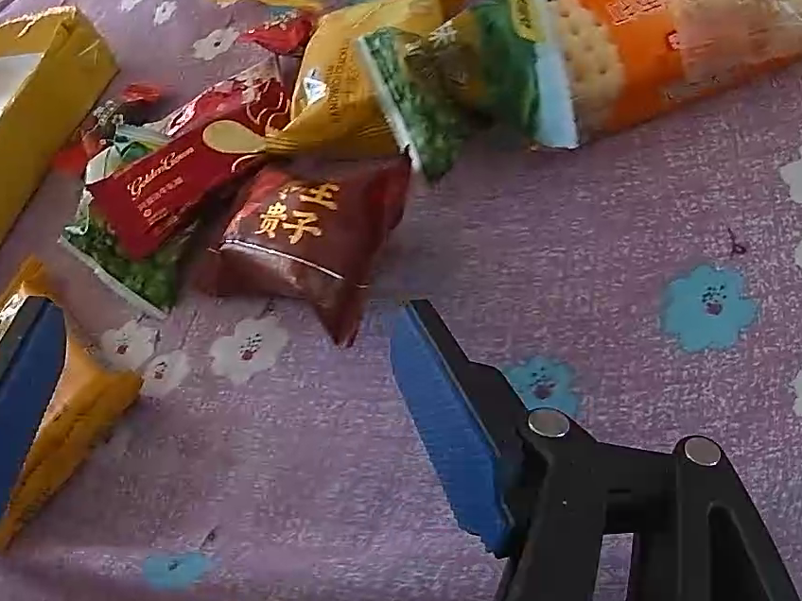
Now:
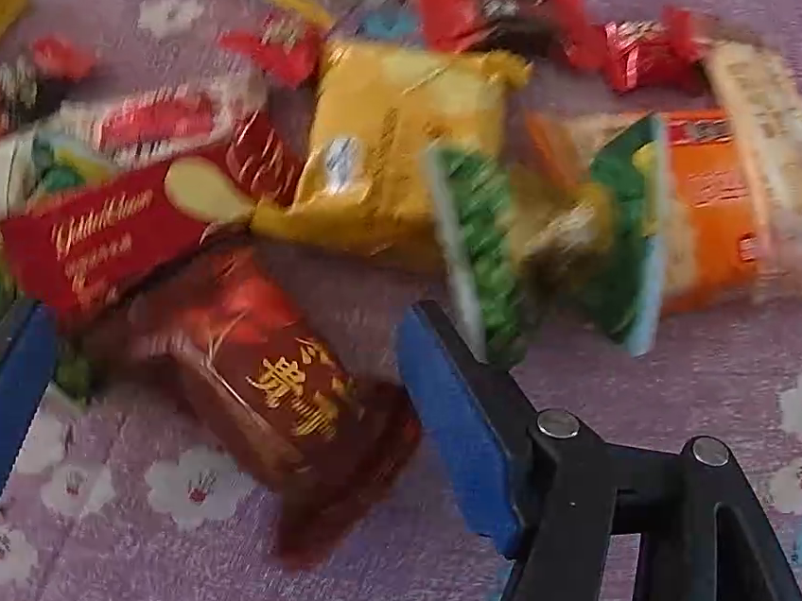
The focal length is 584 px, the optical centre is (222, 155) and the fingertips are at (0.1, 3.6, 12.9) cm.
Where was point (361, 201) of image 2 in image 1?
[326, 102]
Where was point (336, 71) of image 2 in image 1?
[316, 33]
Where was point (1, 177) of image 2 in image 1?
[99, 170]
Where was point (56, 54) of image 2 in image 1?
[138, 92]
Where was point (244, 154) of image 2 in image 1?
[259, 107]
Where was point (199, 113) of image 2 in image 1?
[232, 95]
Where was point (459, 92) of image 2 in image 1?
[396, 9]
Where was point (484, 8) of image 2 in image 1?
out of view
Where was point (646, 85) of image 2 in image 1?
out of view
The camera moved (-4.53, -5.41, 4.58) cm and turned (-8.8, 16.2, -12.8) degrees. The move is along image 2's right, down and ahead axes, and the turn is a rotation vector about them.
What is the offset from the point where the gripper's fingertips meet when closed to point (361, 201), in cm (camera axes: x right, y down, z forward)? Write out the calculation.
Same point in image 1: (326, 102)
Lens distortion: small
Corrected for the turn = (326, 102) rotated by (8.8, -16.2, 12.8) degrees = (181, 17)
Disparity in y = 17 - 201 = -184 px
Pixels from centre = 17 - 155 = -138 px
Depth = (focal length * move down - pixels from centre * move ahead) / disparity = (584 * (-5.41) - (-138) * 4.58) / (-184) = (-3159.44 - (-632.04)) / (-184) = -2527.4 / (-184) = 13.7 cm
Right of the camera = (x - centre x) * depth / focal length = (361 - 222) * 13.7 / 584 = 3.3 cm
Down from the camera = (y - centre y) * depth / focal length = (201 - 155) * 13.7 / 584 = 1.1 cm
From the fingertips = (right, down, depth) - fingertips = (3.3, 1.1, 13.7) - (0.1, 3.6, 12.9) = (3.2, -2.5, 0.8) cm
Between the fingers? no
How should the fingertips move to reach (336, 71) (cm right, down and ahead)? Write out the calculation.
Same point in image 1: (316, 33)
Lens distortion: small
Corrected for the turn = (316, 33) rotated by (8.8, -16.2, 12.8) degrees = (187, -56)
Disparity in x = 187 - 336 = -149 px
Pixels from centre = 187 - 222 = -35 px
Depth = (focal length * move right - pixels from centre * move ahead) / disparity = (584 * (-4.53) - (-35) * 4.58) / (-149) = (-2645.52 - (-160.3)) / (-149) = -2485.22 / (-149) = 16.7 cm
Right of the camera = (x - centre x) * depth / focal length = (336 - 222) * 16.7 / 584 = 3.3 cm
Down from the camera = (y - centre y) * depth / focal length = (71 - 155) * 16.7 / 584 = -2.4 cm
From the fingertips = (right, down, depth) - fingertips = (3.3, -2.4, 16.7) - (0.1, 3.6, 12.9) = (3.2, -6.0, 3.8) cm
Between the fingers? no
